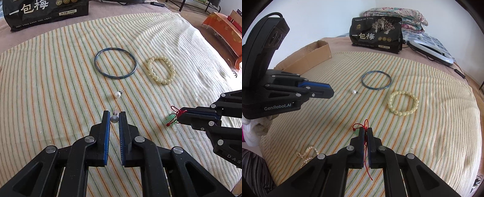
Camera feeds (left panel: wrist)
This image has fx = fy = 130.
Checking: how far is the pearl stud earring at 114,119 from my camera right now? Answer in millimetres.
about 121 millimetres
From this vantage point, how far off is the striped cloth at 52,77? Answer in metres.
about 0.167 metres
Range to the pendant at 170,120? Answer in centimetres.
about 17.0 centimetres
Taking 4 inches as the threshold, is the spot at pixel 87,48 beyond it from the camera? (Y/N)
Y
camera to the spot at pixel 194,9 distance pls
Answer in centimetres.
about 154.4 centimetres
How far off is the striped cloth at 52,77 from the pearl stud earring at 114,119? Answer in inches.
about 4.7 inches
